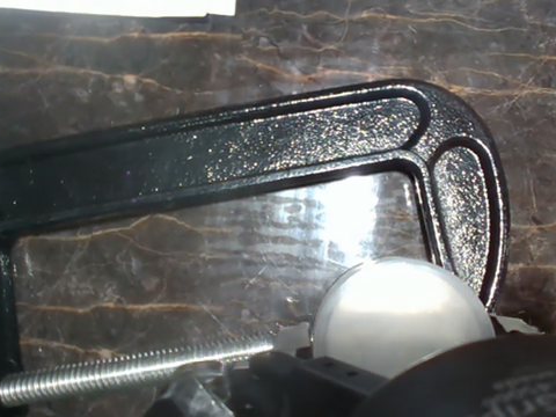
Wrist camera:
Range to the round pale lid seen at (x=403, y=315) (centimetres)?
Maybe 19 centimetres.
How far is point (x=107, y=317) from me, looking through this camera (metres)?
Roughly 0.28 metres.
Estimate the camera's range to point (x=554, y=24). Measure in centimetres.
Depth: 27 centimetres.
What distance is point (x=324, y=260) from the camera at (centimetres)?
About 27 centimetres.
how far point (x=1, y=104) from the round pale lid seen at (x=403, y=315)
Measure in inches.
I'd say 10 inches.
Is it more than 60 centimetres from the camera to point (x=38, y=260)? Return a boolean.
false
